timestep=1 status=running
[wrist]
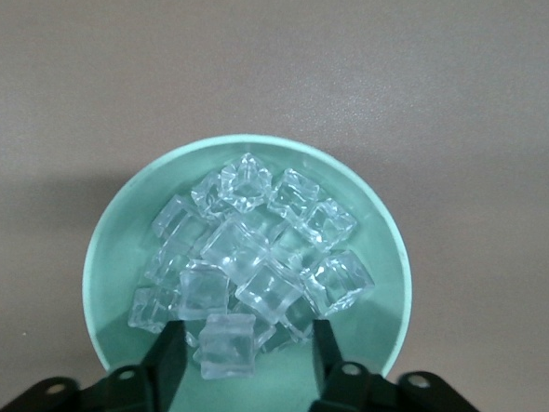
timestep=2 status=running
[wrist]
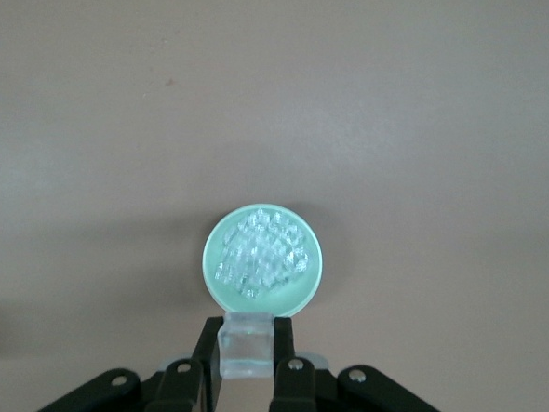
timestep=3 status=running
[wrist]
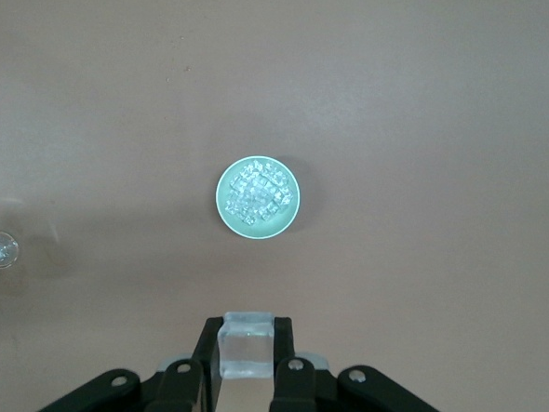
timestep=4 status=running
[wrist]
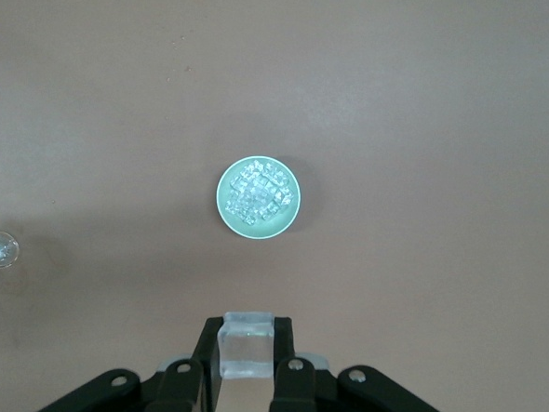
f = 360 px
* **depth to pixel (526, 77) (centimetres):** 59
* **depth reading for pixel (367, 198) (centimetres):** 63
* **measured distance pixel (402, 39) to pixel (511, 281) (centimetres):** 47
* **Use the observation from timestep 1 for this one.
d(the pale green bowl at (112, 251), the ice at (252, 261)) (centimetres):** 6
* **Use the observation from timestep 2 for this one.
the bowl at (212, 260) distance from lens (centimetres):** 42
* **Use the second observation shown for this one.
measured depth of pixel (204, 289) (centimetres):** 46
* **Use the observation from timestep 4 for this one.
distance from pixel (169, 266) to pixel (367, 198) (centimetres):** 37
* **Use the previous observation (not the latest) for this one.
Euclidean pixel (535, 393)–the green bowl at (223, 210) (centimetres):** 68
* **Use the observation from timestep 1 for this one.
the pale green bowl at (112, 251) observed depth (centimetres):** 16
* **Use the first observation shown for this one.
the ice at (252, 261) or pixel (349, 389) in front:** pixel (349, 389)
